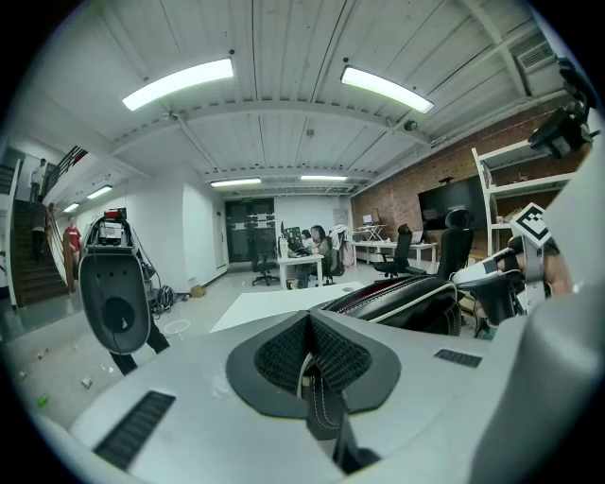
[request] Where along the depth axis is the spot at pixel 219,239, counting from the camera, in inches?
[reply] The camera is 158.1 inches from the spot at pixel 219,239.
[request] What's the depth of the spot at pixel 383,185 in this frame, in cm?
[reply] About 360.0 centimetres.
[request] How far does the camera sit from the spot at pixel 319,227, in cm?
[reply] The spot at pixel 319,227 sits about 226.7 centimetres away.
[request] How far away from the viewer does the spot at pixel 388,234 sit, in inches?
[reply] It's about 141.3 inches away.
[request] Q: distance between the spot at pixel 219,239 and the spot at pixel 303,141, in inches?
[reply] roughly 141.8 inches
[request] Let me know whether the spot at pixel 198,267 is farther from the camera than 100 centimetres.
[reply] Yes.
